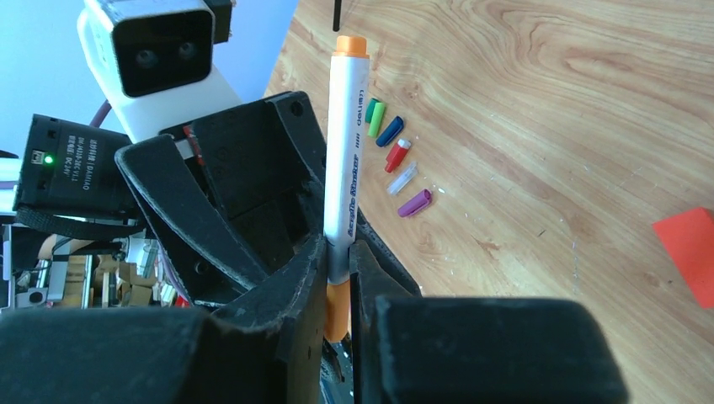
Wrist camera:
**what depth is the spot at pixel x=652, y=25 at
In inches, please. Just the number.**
9.3

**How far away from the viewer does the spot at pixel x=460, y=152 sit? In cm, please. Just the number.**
34.4

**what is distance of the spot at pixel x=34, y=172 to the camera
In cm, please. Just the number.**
18.2

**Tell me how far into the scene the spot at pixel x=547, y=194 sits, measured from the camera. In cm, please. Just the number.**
27.5

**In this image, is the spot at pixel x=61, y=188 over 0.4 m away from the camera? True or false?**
false

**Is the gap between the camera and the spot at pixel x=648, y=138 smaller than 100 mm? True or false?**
false

